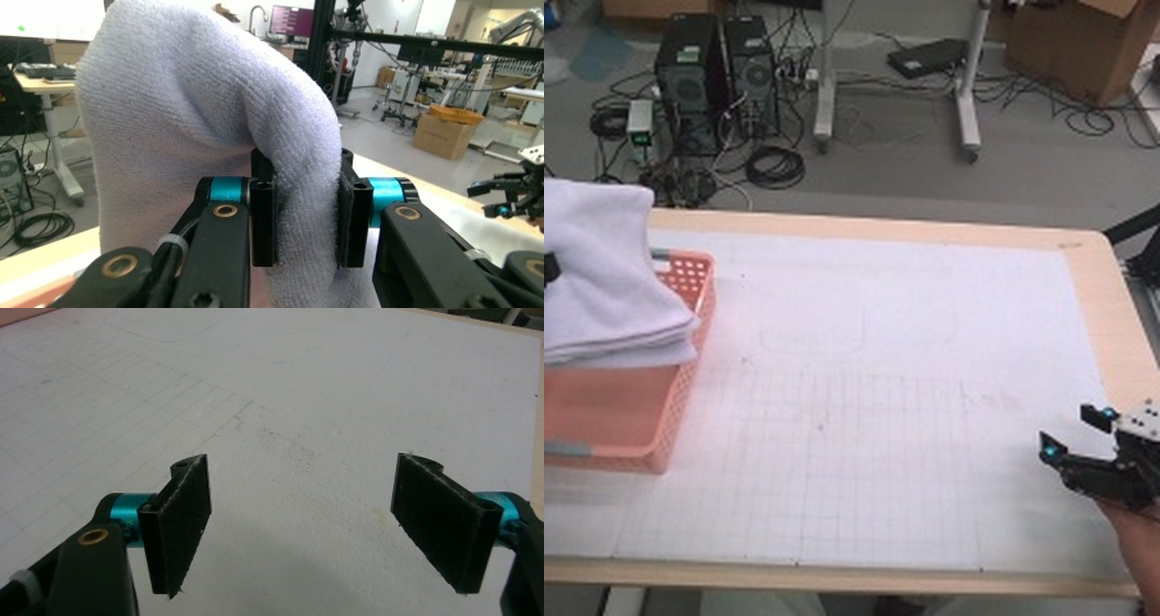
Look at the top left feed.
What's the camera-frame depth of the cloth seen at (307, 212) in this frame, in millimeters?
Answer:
Maybe 83 millimeters.
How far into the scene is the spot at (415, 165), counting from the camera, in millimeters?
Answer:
Roughly 2481 millimeters from the viewpoint.
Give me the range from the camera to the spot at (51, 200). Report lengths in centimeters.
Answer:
147.3 centimeters or so.
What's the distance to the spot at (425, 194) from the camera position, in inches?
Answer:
26.1 inches or so.
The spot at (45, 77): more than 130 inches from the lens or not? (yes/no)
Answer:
no
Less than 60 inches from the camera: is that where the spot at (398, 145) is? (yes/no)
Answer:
no
